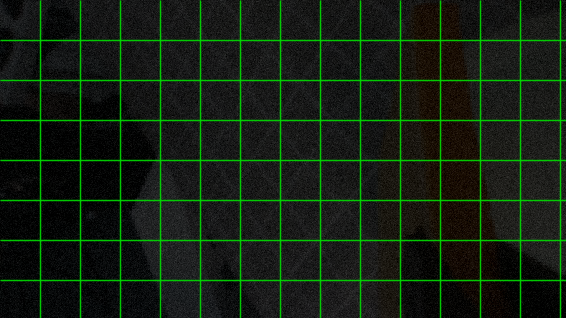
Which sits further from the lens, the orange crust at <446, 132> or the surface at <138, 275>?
The surface at <138, 275>.
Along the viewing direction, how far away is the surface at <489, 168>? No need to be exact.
9 in.
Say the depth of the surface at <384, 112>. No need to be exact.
11 in.
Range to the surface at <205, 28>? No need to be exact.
16 in.
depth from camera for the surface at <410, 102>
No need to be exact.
5 in.
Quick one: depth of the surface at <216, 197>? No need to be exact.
16 in.
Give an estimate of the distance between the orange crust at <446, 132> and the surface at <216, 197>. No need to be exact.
12 in.
